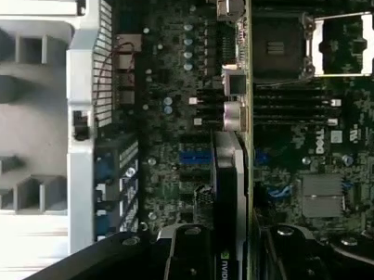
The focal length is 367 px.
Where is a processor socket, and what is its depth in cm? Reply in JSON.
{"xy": [280, 47], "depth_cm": 38.8}
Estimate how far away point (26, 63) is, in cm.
36.4
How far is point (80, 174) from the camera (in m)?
0.236
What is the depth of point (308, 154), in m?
0.393
